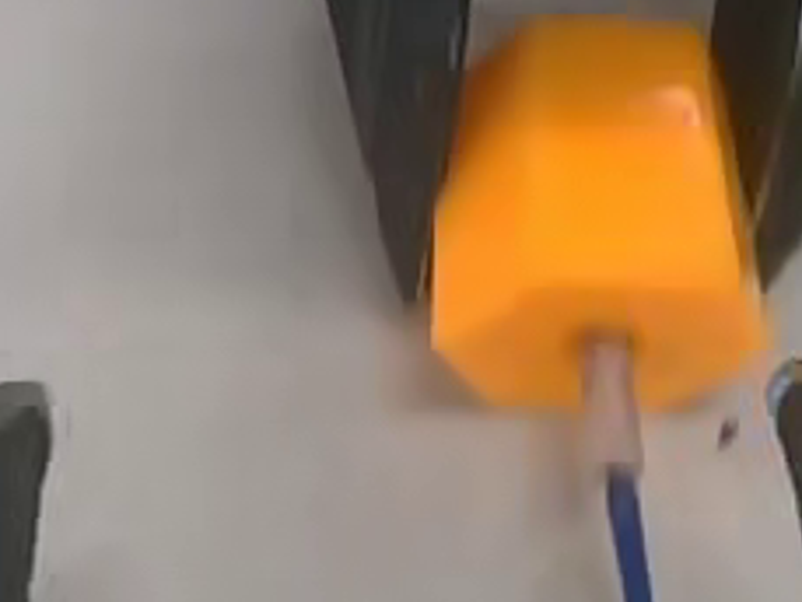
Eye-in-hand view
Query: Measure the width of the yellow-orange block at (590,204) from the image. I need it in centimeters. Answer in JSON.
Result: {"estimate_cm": 2.7}
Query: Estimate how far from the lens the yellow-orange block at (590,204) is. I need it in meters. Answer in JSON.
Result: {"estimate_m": 0.121}
